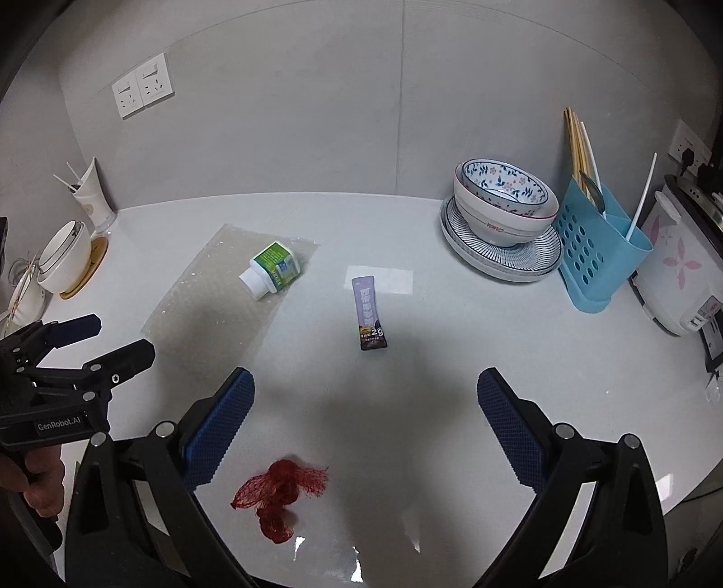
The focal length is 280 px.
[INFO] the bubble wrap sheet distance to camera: 318 mm
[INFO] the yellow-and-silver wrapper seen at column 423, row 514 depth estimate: no yellow-and-silver wrapper in view
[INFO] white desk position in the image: column 452, row 362
